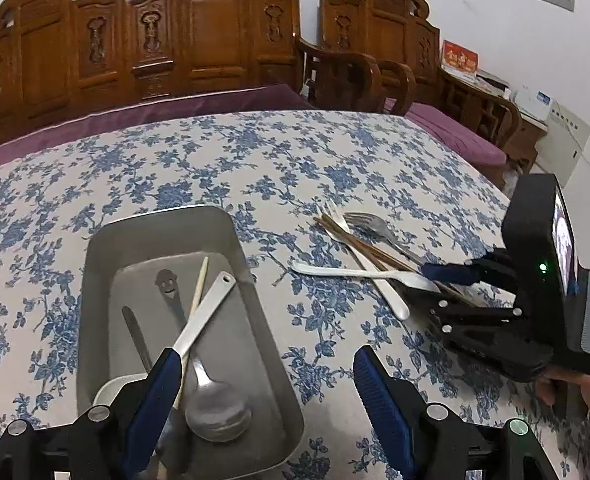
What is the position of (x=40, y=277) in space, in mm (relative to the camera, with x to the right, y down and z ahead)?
(-262, 31, 232)

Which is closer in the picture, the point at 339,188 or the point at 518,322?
the point at 518,322

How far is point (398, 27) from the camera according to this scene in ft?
3.875

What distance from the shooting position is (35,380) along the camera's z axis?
0.158m

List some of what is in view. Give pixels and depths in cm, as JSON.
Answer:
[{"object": "white plastic spoon", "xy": [338, 272], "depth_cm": 28.3}, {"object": "grey metal tray", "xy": [165, 229], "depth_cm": 25.4}, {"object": "floral tablecloth", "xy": [219, 159], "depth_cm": 42.7}]

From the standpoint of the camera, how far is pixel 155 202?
13.32 inches

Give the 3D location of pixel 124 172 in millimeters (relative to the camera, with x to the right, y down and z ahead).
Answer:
(-244, -104, 385)

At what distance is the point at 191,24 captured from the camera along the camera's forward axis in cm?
92.0

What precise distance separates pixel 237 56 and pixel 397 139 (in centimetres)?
81.7

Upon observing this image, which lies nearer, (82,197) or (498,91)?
(82,197)

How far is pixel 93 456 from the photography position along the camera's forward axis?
4.6 centimetres

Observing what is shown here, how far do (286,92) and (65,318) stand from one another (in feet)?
3.628

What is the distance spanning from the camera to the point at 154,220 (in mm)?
244

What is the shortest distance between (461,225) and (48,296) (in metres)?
0.506

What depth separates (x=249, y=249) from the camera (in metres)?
0.297

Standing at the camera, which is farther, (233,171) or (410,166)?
(410,166)

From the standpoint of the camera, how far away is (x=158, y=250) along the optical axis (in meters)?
0.264

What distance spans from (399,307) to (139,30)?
4.109 feet
